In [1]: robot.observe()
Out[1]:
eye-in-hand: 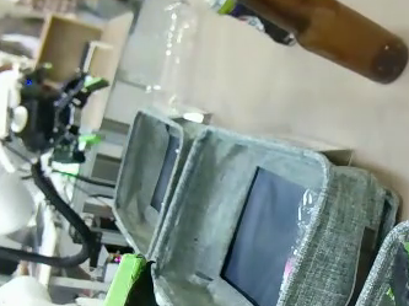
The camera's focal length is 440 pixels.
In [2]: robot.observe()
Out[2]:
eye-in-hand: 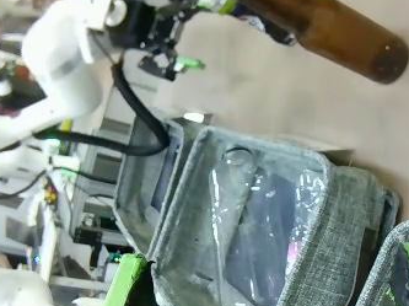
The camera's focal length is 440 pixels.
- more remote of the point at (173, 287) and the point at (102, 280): point at (102, 280)
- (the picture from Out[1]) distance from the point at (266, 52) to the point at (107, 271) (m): 2.045
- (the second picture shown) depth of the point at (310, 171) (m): 0.480
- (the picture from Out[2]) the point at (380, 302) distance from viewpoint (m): 0.305
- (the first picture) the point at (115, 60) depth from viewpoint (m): 2.291
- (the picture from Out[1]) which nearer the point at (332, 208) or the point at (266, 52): point at (332, 208)
